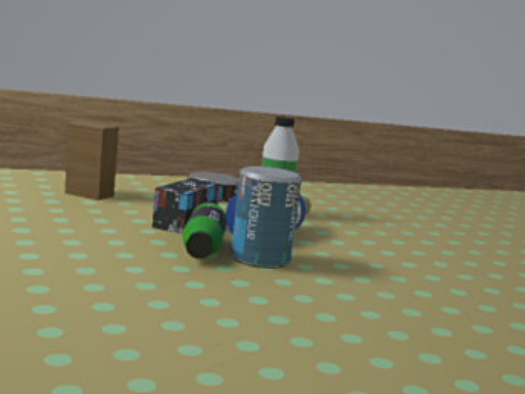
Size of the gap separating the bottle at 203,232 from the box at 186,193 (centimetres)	0.8 centimeters
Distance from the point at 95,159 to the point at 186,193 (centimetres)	20.7 centimeters
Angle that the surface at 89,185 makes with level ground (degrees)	90°
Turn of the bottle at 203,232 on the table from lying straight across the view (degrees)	89°
